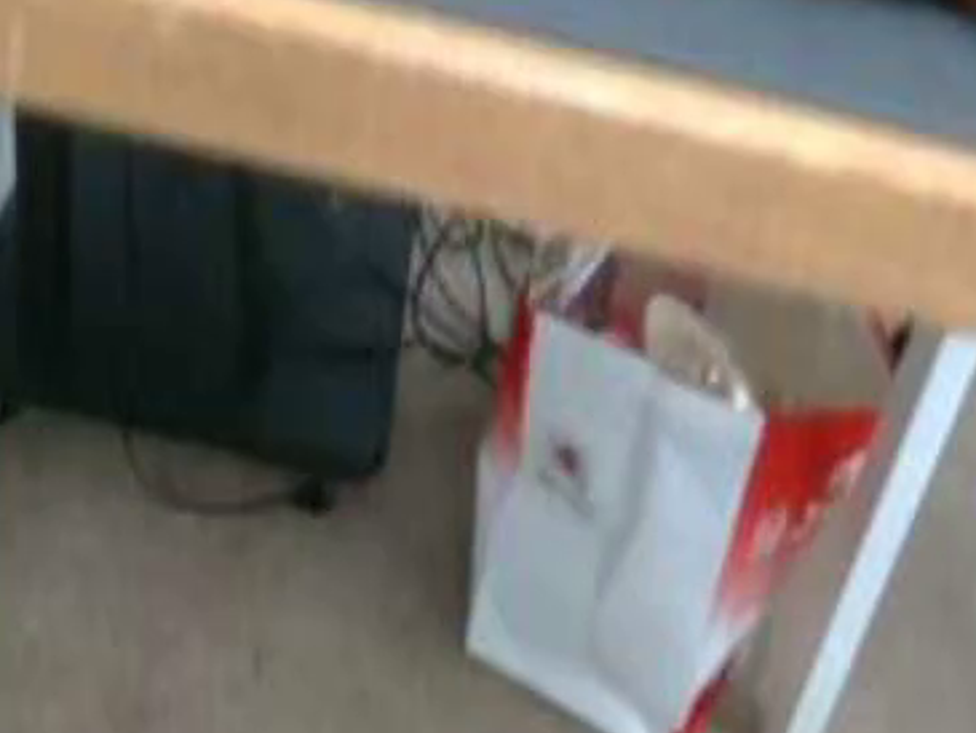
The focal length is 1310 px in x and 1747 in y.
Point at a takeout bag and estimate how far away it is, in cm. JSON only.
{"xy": [645, 509], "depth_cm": 106.7}
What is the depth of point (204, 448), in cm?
131.4
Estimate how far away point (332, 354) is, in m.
1.280
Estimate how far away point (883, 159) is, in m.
0.233
